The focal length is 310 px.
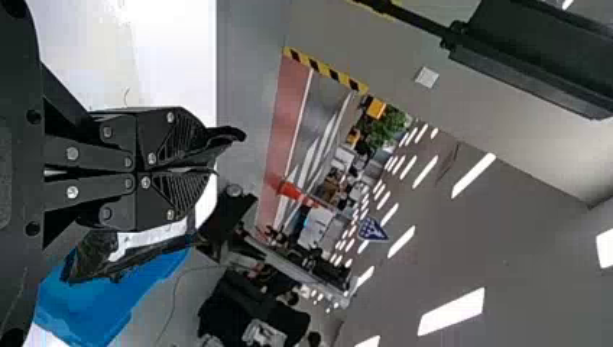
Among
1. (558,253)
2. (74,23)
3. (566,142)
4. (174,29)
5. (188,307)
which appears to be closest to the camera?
(74,23)

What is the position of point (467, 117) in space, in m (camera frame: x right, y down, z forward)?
(1.200, -0.407, 2.322)

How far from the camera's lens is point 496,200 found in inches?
151.01

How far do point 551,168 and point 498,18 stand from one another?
60.90 inches

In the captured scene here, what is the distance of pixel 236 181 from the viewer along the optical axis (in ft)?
10.95

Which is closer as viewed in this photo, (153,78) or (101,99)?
(101,99)

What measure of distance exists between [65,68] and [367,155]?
37.789 feet

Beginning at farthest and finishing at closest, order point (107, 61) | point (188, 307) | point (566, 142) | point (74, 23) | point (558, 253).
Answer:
point (188, 307), point (558, 253), point (566, 142), point (107, 61), point (74, 23)

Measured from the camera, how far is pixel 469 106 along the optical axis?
2.26 meters

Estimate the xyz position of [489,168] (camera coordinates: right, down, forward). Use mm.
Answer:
(2643, -56, 4504)

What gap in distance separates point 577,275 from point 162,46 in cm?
286.8

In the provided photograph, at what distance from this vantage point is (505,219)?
135.35 inches

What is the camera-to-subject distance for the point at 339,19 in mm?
2284

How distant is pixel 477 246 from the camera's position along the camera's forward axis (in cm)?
366.9

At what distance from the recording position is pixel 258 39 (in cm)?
223.9

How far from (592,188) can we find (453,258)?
2.10 m

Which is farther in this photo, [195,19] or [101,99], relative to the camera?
[195,19]

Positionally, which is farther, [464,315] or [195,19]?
[464,315]

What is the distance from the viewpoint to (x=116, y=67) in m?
0.37

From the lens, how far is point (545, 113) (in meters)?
2.06

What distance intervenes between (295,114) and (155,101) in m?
3.66

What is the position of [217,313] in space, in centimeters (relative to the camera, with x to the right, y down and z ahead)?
(-129.7, 204.9, 452.3)

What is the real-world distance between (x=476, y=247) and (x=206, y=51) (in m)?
4.01
